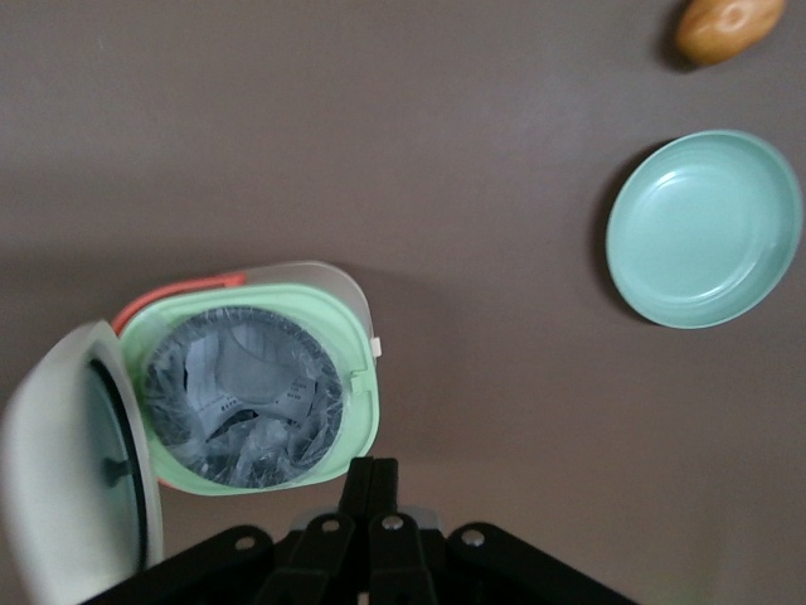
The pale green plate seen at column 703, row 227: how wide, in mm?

200 mm

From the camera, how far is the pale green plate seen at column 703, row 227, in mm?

501 mm

